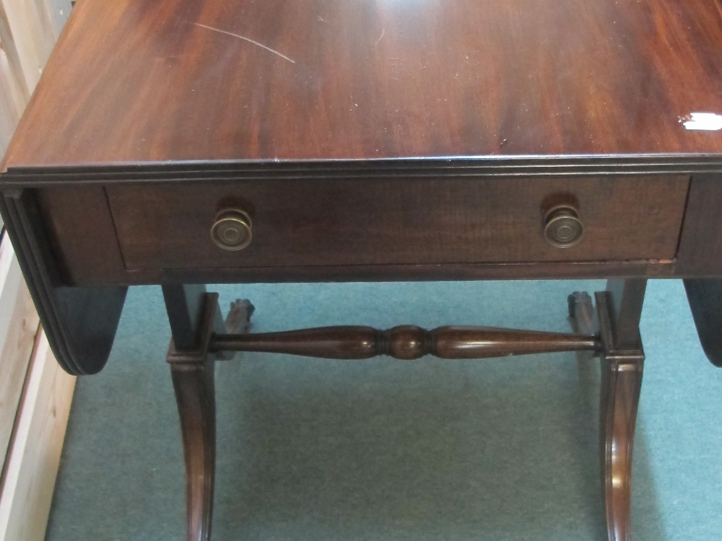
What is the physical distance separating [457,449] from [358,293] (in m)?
0.41

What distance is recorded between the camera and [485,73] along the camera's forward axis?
0.89m

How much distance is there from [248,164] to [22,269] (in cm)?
25

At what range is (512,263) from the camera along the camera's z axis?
90 centimetres

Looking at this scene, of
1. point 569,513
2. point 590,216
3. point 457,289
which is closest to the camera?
point 590,216

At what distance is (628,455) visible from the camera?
4.30 ft

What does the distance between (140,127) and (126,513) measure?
2.61 feet

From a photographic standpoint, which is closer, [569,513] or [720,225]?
[720,225]

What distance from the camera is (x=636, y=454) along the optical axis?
1489mm

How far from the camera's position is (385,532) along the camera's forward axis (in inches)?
55.1

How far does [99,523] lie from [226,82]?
833 mm

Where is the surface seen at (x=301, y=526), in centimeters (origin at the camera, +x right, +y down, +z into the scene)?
(-9, 39, 142)

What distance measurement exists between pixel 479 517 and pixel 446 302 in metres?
0.47

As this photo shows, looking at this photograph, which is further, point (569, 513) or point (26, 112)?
point (569, 513)

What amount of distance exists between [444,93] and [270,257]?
23 centimetres

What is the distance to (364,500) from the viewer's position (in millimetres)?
1441

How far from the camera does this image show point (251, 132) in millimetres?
845

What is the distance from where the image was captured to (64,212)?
87 cm

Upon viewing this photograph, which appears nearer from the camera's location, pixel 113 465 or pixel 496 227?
pixel 496 227

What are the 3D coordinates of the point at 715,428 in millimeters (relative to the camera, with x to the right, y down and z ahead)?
(588, 263, 1506)

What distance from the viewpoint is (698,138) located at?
0.81 meters

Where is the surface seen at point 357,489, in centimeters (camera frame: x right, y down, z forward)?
(0, 35, 146)

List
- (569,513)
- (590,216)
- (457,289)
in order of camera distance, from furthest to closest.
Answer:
1. (457,289)
2. (569,513)
3. (590,216)
